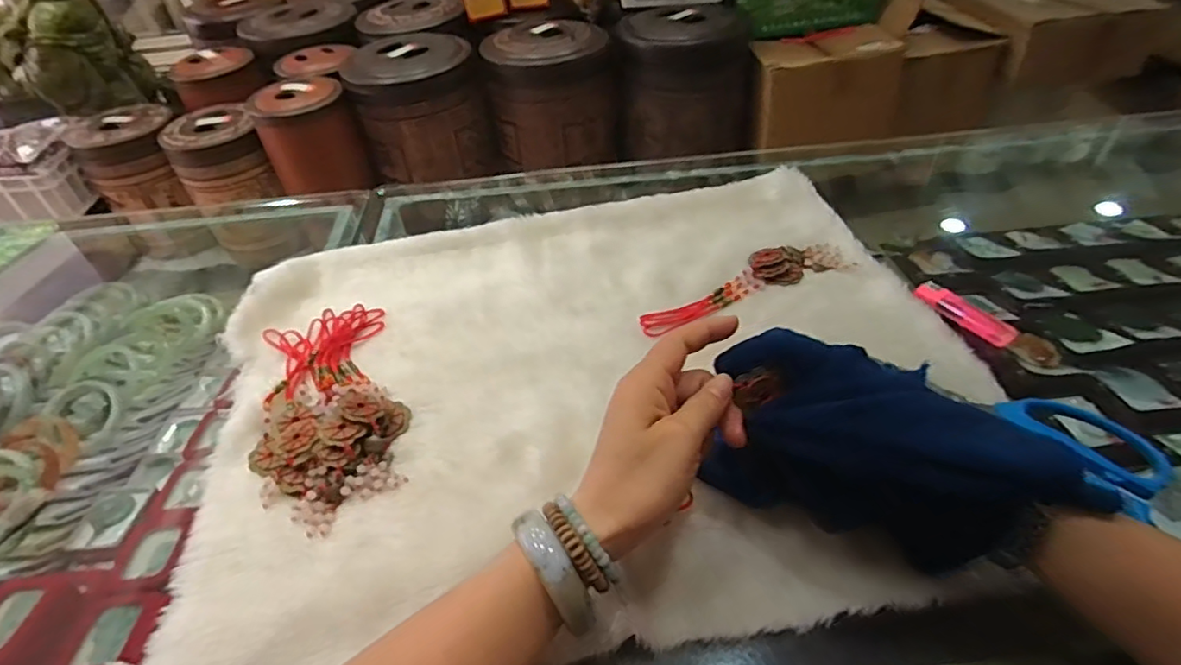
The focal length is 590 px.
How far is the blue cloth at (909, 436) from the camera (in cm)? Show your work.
Endpoints: (715, 357), (1119, 511)
Physical size ~ 24.1 cm
Size in the image = sqrt((1119 - 715)**2 + (511 - 357)**2) = 432 px
Depth = focal length * physical size / size in the image = 590 * 24.1 / 432 = 32.9 cm
